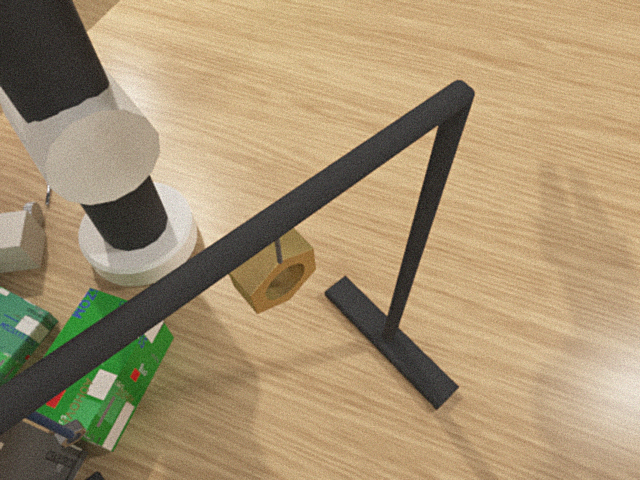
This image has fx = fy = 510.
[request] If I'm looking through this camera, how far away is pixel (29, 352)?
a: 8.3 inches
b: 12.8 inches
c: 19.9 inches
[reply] c
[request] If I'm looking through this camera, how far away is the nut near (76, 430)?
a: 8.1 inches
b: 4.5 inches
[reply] a
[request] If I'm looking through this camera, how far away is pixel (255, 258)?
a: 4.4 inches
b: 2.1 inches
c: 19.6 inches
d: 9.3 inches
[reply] d
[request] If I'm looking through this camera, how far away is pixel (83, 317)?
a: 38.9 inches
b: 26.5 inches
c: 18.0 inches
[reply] c
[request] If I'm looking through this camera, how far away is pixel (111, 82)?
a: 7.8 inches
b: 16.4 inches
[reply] b
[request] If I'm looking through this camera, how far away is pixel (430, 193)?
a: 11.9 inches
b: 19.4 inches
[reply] a
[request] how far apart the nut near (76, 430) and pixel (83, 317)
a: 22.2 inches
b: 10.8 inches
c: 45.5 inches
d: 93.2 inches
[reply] b
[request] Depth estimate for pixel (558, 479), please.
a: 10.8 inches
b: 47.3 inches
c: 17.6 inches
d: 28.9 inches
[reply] c
